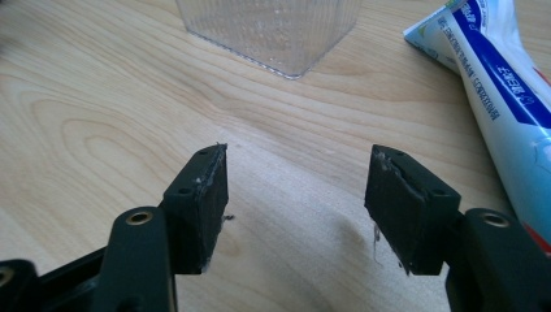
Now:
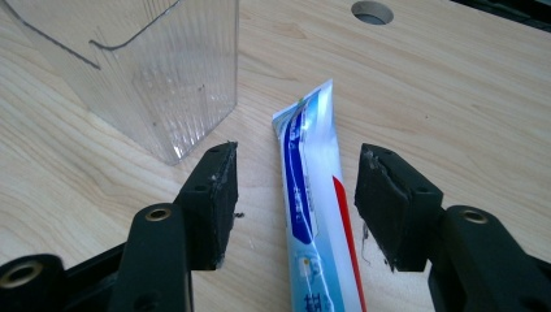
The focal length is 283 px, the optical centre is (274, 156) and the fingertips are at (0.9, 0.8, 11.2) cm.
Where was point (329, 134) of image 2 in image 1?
[510, 25]
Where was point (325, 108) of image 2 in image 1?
out of view
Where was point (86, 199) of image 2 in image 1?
[196, 112]
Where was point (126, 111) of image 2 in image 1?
out of view
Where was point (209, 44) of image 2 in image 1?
out of view
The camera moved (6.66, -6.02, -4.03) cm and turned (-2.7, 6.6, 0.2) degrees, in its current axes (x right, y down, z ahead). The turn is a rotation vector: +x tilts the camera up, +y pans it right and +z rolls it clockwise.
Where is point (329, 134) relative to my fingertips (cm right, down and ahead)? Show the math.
Same point in image 1: (510, 25)
Lens distortion: small
Without the rotation = (510, 25) rotated by (2.7, -6.6, -0.2) degrees = (463, 19)
Shift in x = 463 − 329 = 134 px
Pixels from centre = 463 − 274 = 189 px
Depth = (focal length × move right − pixels from centre × move ahead) / shift = (283 × 6.66 − 189 × (-4.03)) / 134 = (1884.78 − (-761.67)) / 134 = 2646.45 / 134 = 19.7 cm
Right of the camera = (x − centre x) × depth / focal length = (329 − 274) × 19.7 / 283 = 3.8 cm
Down from the camera = (y − centre y) × depth / focal length = (134 − 156) × 19.7 / 283 = -1.5 cm
Offset = (right, down, depth) − fingertips = (3.8, -1.5, 19.7) − (0.9, 0.8, 11.2) = (2.9, -2.3, 8.5) cm
Between the fingers? no
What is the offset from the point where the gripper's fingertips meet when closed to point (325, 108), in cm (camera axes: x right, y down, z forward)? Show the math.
Same point in image 1: out of view, so can't triangulate
Depth by eye ≈ 19.3 cm
Right of the camera = (x − centre x) × depth / focal length = (325 − 274) × 19.3 / 283 = 3.5 cm
Down from the camera = (y − centre y) × depth / focal length = (108 − 156) × 19.3 / 283 = -3.3 cm
Offset = (right, down, depth) − fingertips = (3.5, -3.3, 19.3) − (0.9, 0.8, 11.2) = (2.6, -4.1, 8.1) cm
Between the fingers? no
